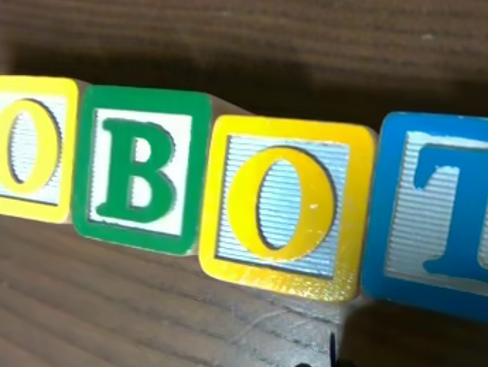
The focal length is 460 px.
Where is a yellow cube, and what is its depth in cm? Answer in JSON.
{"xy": [23, 105], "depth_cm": 9.6}
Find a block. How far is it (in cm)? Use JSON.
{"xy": [478, 179], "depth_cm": 7.0}
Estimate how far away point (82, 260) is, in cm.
13.3
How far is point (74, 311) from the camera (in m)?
0.14
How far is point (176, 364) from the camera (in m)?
0.12
